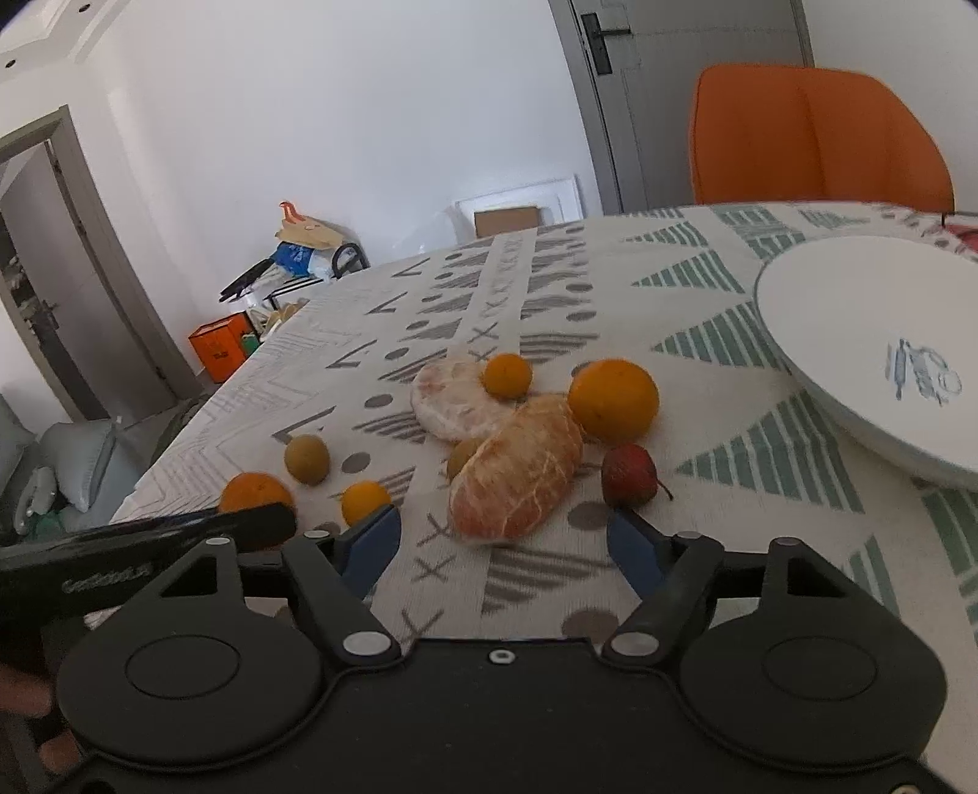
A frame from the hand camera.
What does the small dark red fruit at <629, 478> measure across? -> 2.0 centimeters
Of the two, the small dark red fruit at <629, 478> and the white plate at <874, 320>, which is closest to the camera? -> the small dark red fruit
